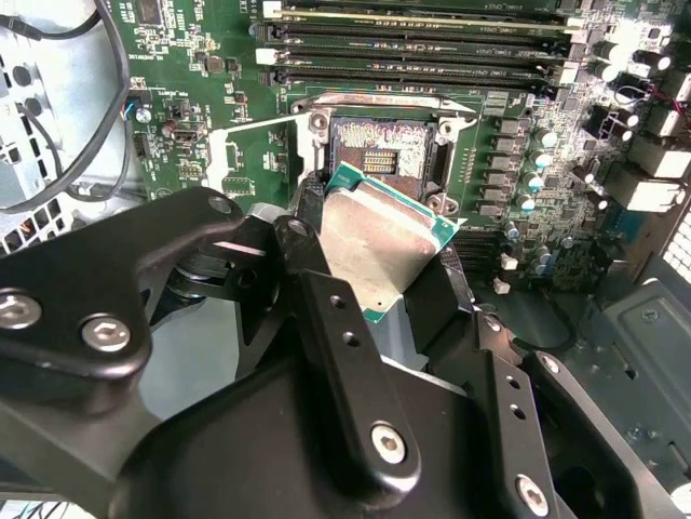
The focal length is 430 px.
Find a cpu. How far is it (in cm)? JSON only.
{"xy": [383, 239], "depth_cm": 13.8}
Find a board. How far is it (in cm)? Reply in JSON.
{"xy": [185, 108], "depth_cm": 23.4}
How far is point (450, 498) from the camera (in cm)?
6.7
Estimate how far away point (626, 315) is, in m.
0.24
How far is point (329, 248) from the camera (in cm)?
14.1
